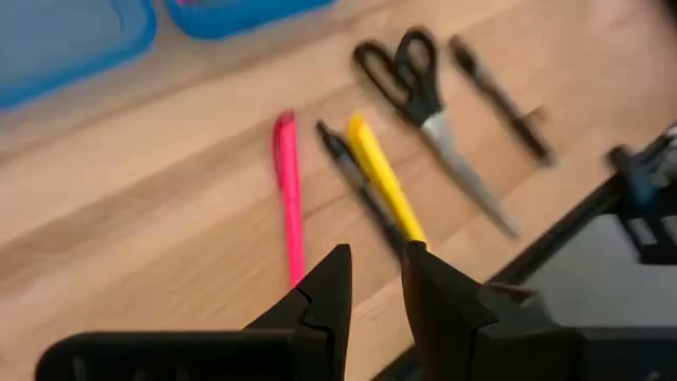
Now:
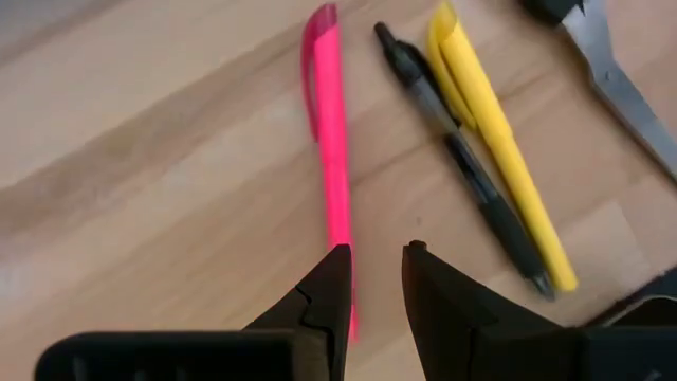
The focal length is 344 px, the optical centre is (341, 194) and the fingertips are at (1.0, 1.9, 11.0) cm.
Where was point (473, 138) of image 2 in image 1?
[377, 189]
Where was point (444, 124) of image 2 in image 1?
[360, 181]
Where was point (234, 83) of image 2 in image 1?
[226, 153]
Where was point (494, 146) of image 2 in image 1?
[389, 194]
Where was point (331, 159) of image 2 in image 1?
[292, 200]
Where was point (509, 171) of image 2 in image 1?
[399, 209]
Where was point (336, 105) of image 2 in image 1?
[294, 168]
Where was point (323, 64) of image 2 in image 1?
[285, 143]
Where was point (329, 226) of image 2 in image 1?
[288, 244]
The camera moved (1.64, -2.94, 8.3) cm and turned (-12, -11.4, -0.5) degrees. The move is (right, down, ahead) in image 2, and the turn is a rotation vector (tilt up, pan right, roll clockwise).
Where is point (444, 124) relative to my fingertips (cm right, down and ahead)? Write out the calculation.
Same point in image 1: (360, 181)
Lens distortion: small
With the camera's turn undone = (360, 181) rotated by (12, 11.4, 0.5) degrees = (433, 106)
Parallax in y = 106 - 124 = -18 px
Pixels from centre = 106 - 194 = -88 px
Depth = (focal length * move down - pixels from centre * move ahead) / parallax = (344 * (-2.94) - (-88) * 8.3) / (-18) = (-1011.36 - (-730.4)) / (-18) = -280.96 / (-18) = 15.6 cm
Right of the camera = (x - centre x) * depth / focal length = (444 - 341) * 15.6 / 344 = 4.7 cm
Down from the camera = (y - centre y) * depth / focal length = (124 - 194) * 15.6 / 344 = -3.2 cm
From the fingertips = (right, down, depth) - fingertips = (4.7, -3.2, 15.6) - (1.0, 1.9, 11.0) = (3.7, -5.1, 4.6) cm
Would the fingertips close on that exact spot? no
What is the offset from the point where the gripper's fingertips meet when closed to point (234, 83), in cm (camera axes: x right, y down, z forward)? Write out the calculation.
Same point in image 1: (226, 153)
Lens distortion: small
With the camera's turn undone = (226, 153) rotated by (12, 11.4, 0.5) degrees = (296, 80)
Parallax in x = 296 - 234 = 62 px
Pixels from centre = 296 - 341 = -45 px
Depth = (focal length * move right - pixels from centre * move ahead) / parallax = (344 * 1.64 - (-45) * 8.3) / 62 = (564.16 - (-373.5)) / 62 = 937.66 / 62 = 15.1 cm
Right of the camera = (x - centre x) * depth / focal length = (234 - 341) * 15.1 / 344 = -4.7 cm
Down from the camera = (y - centre y) * depth / focal length = (83 - 194) * 15.1 / 344 = -4.9 cm
From the fingertips = (right, down, depth) - fingertips = (-4.7, -4.9, 15.1) - (1.0, 1.9, 11.0) = (-5.7, -6.8, 4.1) cm
Would the fingertips close on that exact spot? no
